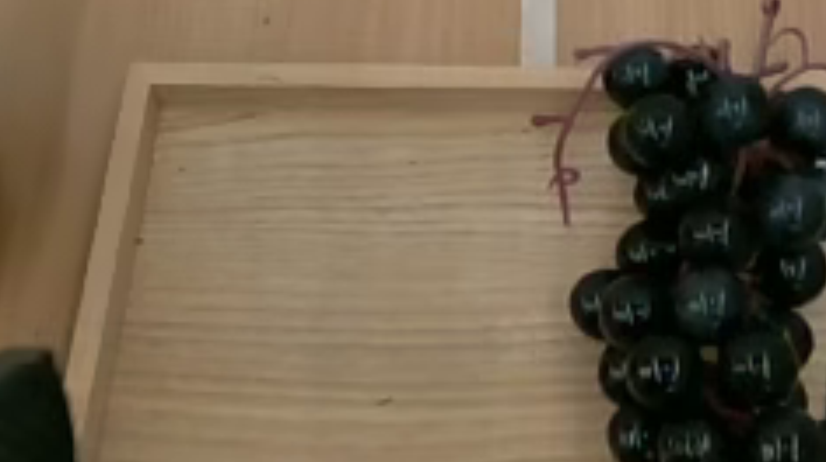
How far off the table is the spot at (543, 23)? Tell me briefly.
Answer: It's 0mm up.
